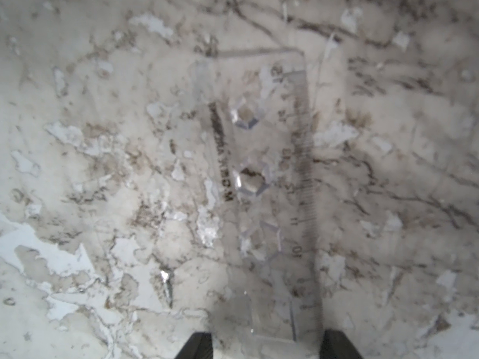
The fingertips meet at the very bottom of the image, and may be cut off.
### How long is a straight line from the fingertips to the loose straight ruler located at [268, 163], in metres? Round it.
0.06 metres away.

